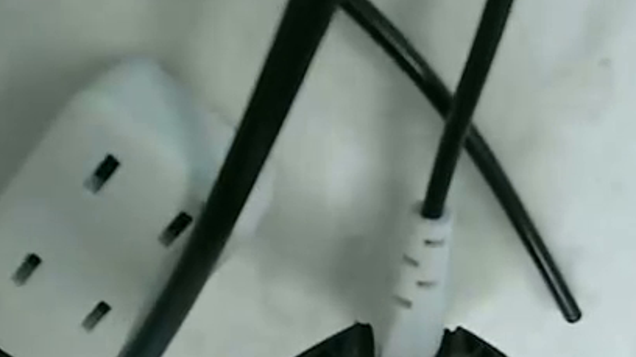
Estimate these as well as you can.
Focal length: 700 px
Prompt: What is the depth value of the white outlet socket @ x=86, y=231 in millimetres?
Response: I'd estimate 107 mm.

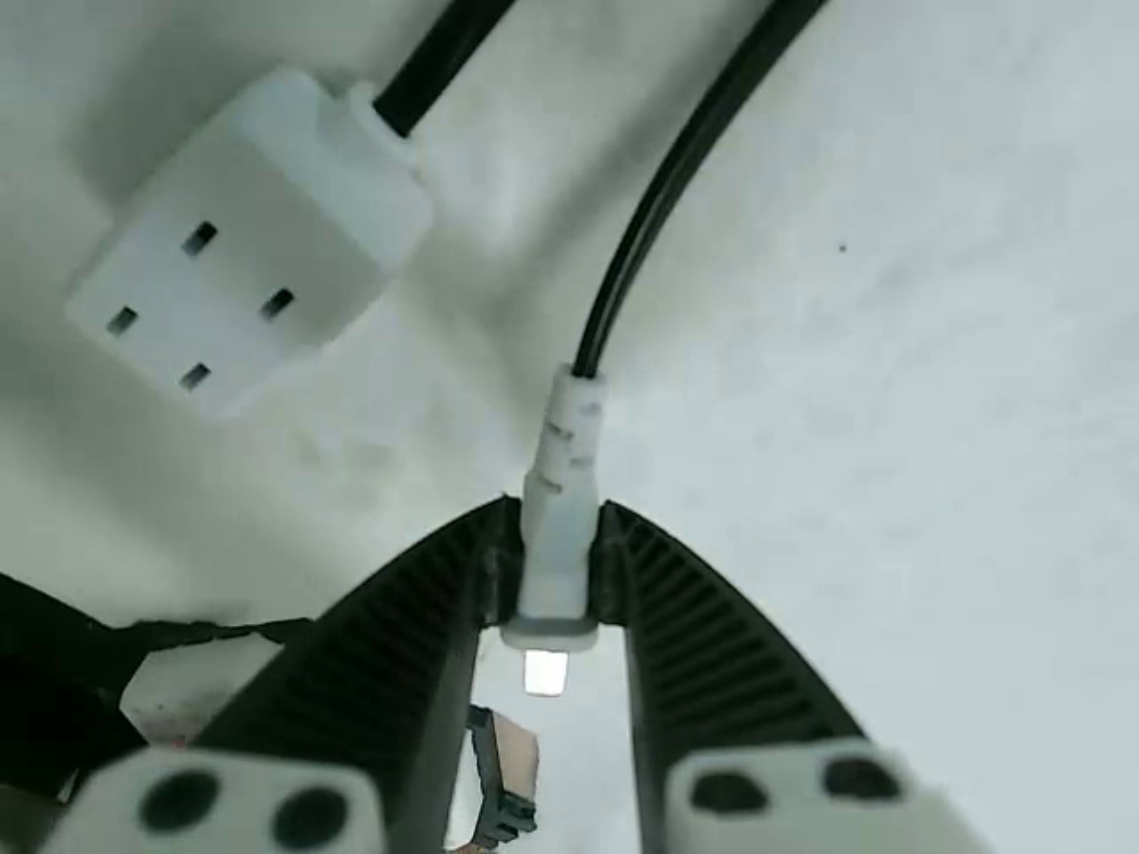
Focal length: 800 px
Prompt: What is the depth value of the white plug @ x=566, y=447 in millimetres?
Response: I'd estimate 116 mm.

